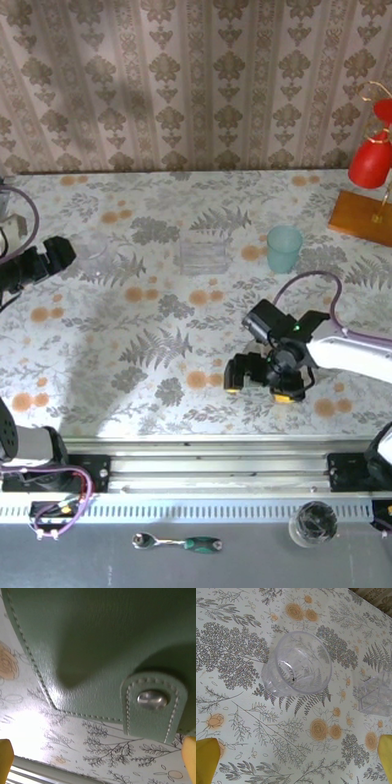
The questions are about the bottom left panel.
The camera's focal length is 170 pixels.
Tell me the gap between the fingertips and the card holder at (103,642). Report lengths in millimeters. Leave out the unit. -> 60
